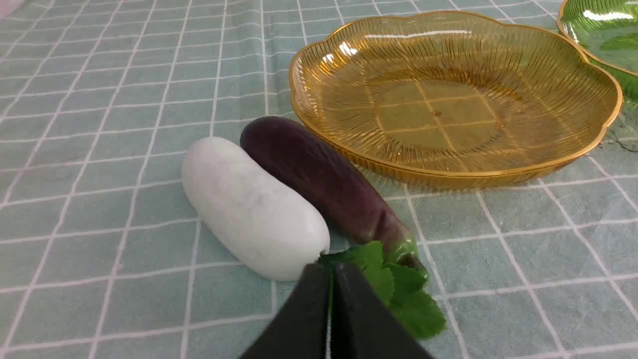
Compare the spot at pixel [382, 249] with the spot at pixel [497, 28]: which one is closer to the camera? The closer one is the spot at pixel [382, 249].
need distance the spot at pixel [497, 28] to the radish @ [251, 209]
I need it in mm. Looks like 322 millimeters.
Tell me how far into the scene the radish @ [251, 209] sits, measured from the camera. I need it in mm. About 236 millimeters from the camera.
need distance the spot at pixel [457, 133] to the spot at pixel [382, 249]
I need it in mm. Somewhere around 162 millimeters.
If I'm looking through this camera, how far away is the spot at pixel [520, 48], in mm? About 417 millimeters.
